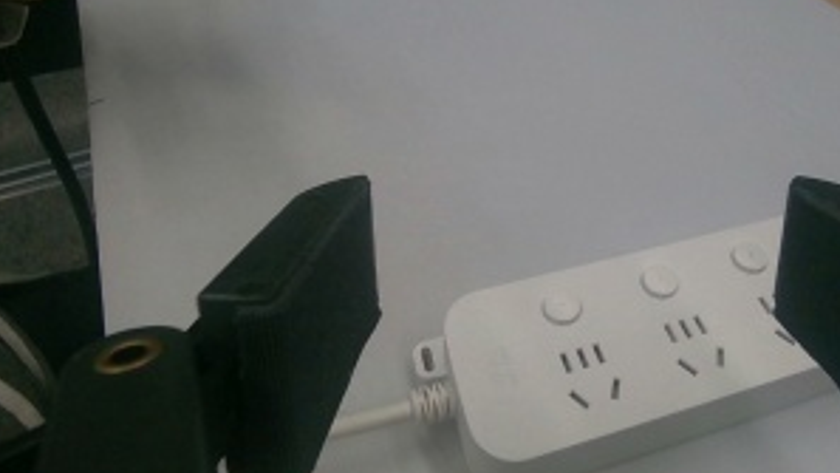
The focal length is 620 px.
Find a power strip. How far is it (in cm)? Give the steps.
Location: (623, 352)
Opposite edges: (591, 264), (646, 452)
Span in pixels = sqrt((646 - 591)**2 + (452 - 264)**2) = 196 px
True span ~ 7.2 cm
Depth = focal length * true span / span in pixels = 620 * 7.2 / 196 = 22.8 cm
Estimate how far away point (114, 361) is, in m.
0.060
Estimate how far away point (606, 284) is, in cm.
24.7
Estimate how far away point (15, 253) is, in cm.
106.0
